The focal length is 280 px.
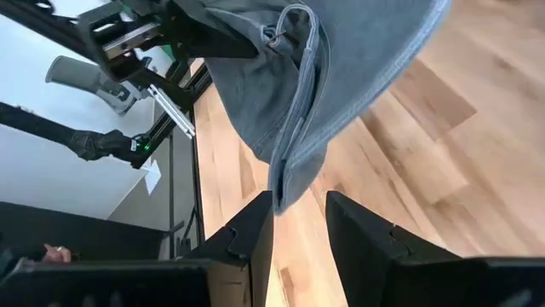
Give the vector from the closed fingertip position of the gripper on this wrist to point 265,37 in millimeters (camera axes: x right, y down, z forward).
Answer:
(-20, -107, 98)

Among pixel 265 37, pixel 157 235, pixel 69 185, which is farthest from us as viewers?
pixel 69 185

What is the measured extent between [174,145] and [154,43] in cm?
268.8

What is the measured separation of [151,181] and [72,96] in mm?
1044

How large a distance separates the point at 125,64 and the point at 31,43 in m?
2.806

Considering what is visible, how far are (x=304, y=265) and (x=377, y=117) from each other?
0.186 m

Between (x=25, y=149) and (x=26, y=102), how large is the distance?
0.411 metres

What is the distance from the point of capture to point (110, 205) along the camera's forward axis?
10.193ft

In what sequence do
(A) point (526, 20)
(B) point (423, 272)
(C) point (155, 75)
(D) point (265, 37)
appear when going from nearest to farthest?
(B) point (423, 272) < (D) point (265, 37) < (A) point (526, 20) < (C) point (155, 75)

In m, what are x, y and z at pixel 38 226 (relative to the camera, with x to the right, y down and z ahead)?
(-1.430, 0.421, 1.634)

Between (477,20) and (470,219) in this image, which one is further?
(477,20)

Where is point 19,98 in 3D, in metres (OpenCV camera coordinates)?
(-2.209, -0.488, 2.334)

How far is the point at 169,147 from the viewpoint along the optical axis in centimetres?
285.7

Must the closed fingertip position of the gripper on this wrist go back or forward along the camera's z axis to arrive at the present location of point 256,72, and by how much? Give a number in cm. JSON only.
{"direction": "forward", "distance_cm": 12.7}

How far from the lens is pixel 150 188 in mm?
2817

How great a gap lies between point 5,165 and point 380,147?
10.842 feet

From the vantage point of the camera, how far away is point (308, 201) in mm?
337

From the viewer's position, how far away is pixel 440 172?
24.6 cm

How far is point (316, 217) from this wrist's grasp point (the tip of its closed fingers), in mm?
222

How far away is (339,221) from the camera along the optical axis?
0.089 metres

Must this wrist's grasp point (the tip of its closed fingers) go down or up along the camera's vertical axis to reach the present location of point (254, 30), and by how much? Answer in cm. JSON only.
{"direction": "up", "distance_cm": 11.5}

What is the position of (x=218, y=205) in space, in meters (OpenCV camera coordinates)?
(-0.100, 0.084, 0.463)

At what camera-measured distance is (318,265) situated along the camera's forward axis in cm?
29.7

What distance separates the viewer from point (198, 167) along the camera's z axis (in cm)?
55.7

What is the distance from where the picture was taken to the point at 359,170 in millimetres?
304

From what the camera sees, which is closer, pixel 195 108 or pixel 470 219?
pixel 470 219
